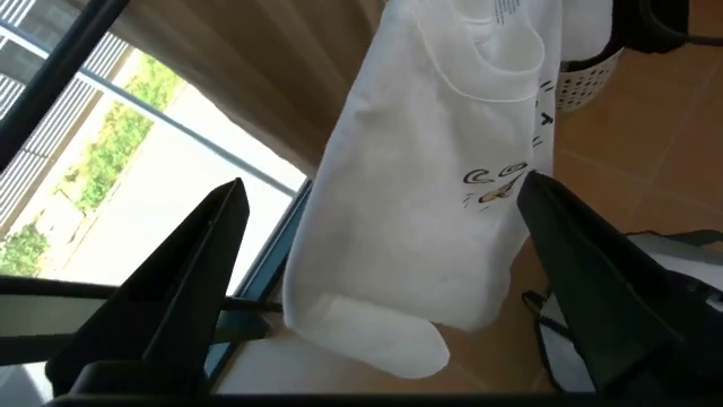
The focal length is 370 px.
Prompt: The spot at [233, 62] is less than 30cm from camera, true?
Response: No

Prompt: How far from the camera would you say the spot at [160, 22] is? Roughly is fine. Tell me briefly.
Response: Relative to the camera, the spot at [160, 22] sits at a depth of 62cm.

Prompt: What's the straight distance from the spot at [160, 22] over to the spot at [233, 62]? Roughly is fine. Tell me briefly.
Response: The spot at [160, 22] and the spot at [233, 62] are 14cm apart.

